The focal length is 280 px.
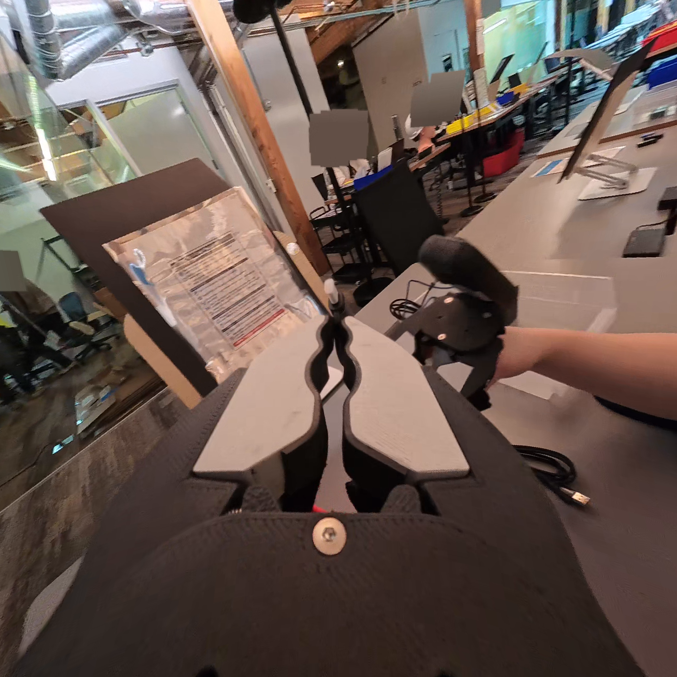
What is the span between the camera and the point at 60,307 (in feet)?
14.511

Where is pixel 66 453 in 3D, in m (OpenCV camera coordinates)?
(-2.252, 0.952, 2.349)

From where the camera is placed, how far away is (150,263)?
0.446 metres

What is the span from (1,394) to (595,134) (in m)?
6.449

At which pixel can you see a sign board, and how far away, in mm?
[219, 293], 497 mm

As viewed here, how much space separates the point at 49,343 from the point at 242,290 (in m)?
5.446

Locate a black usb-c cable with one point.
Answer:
(330, 293)

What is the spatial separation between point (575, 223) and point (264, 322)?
100.5cm

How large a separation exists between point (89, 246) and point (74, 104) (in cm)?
385.2

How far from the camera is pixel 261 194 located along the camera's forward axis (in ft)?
15.031

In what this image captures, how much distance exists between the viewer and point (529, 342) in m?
0.291

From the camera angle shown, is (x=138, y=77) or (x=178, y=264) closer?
(x=178, y=264)

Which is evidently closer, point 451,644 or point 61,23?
point 451,644

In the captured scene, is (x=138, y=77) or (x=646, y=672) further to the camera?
(x=138, y=77)

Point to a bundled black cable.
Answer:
(549, 472)

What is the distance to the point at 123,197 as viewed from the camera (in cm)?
49.4

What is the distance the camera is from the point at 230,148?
13.955 feet

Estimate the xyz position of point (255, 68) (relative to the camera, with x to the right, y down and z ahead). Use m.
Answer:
(-1.270, -4.124, 4.345)

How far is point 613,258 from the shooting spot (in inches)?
25.65

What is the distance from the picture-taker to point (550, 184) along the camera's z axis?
122.2 cm
